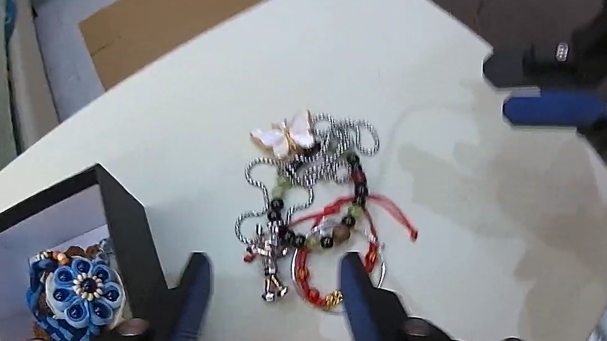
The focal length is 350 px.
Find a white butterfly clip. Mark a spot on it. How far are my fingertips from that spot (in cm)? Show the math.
Where the fingertips would meet: pixel (272, 261), depth ≈ 13.1 cm
White butterfly clip: pixel (287, 137), depth ≈ 21.3 cm
Forward = object depth - fingertip depth = 21.3 - 13.1 = 8.2 cm
Right of the fingertips ≈ 0.9 cm
Down from the fingertips ≈ -5.6 cm
Straight-line distance = sqrt(forward^2 + right^2 + down^2) = sqrt(8.2^2 + 0.9^2 + (-5.6)^2) = 10.0 cm
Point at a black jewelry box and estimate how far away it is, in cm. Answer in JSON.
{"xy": [84, 208], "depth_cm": 17.4}
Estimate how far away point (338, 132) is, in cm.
21.5
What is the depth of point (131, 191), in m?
0.21
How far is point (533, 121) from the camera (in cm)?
13.7
